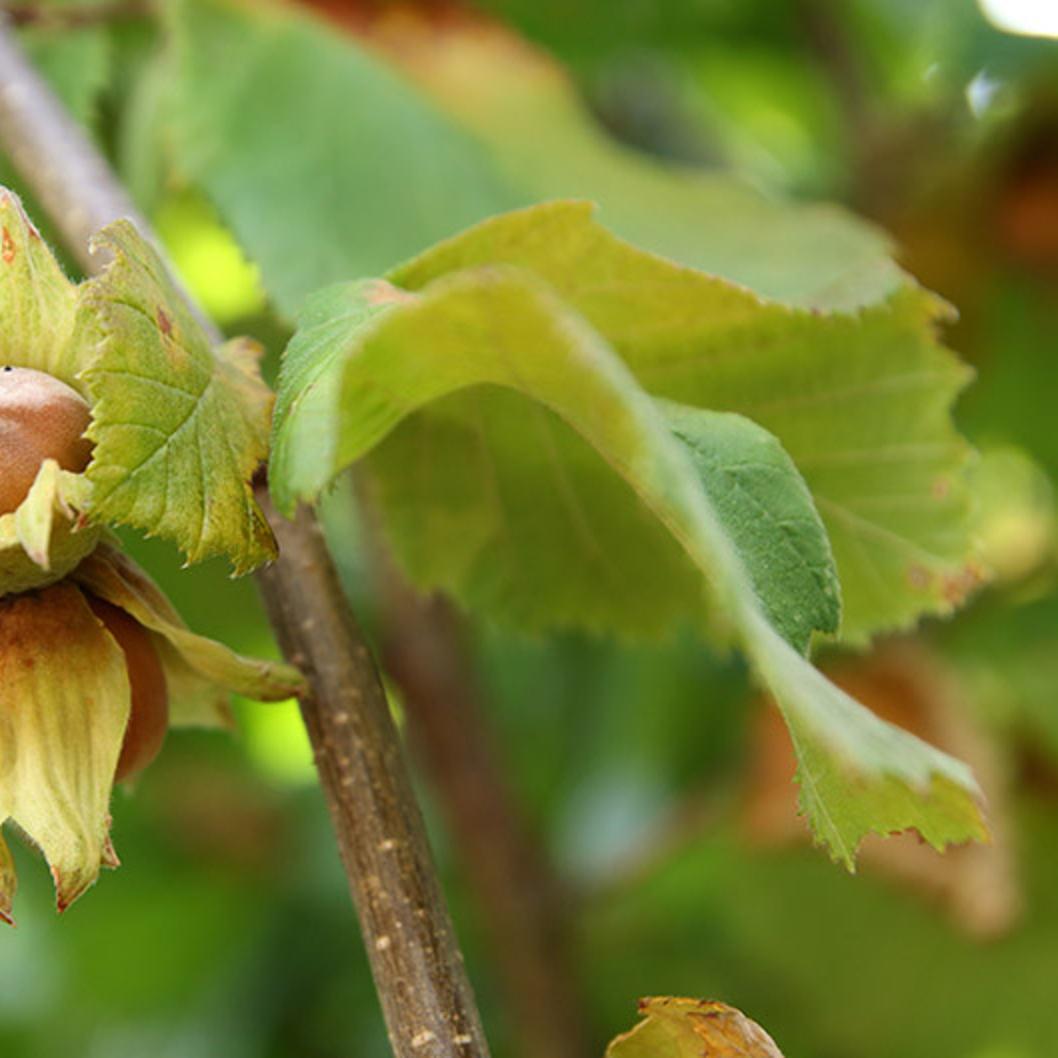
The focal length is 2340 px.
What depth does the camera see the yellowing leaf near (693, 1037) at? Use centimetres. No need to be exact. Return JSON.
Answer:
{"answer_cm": 17}
